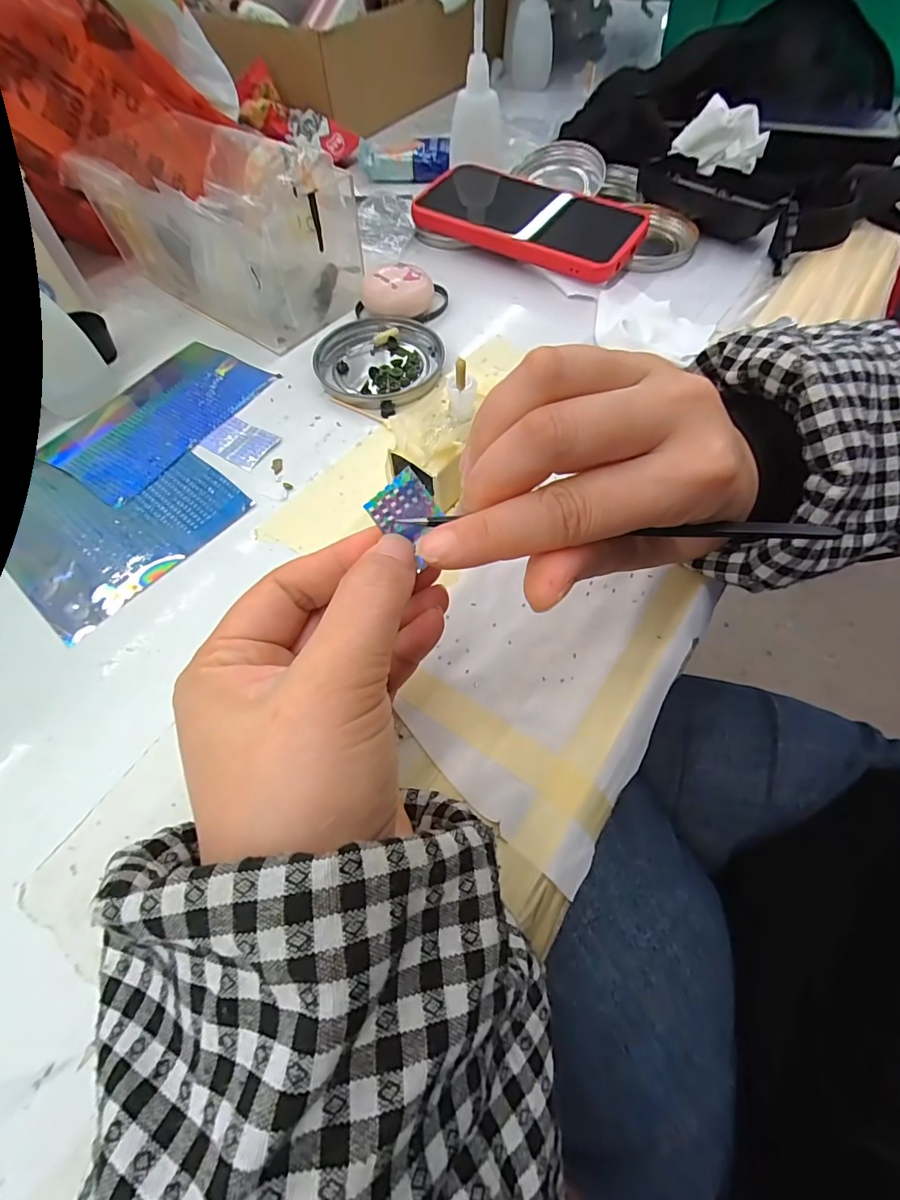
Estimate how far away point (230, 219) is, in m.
0.28
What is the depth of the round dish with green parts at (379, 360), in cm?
30.0
